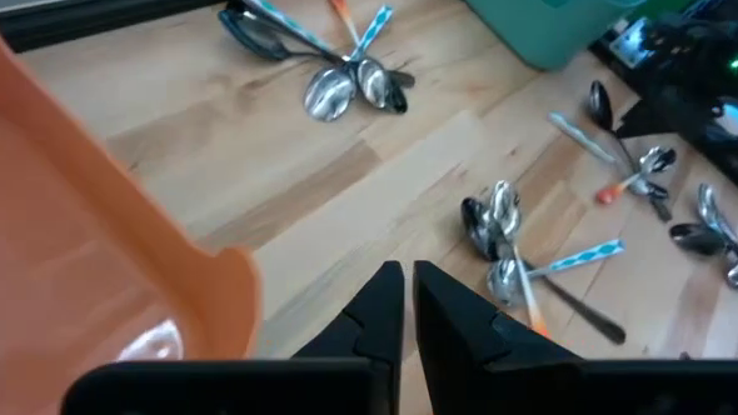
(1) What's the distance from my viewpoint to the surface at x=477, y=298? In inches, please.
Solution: 3 in
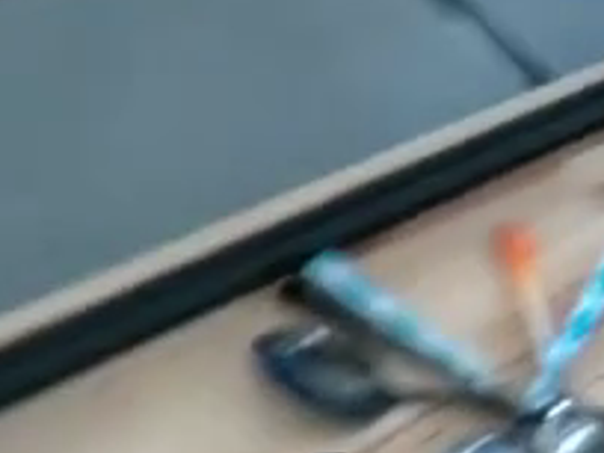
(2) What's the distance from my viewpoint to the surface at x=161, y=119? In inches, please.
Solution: 68 in
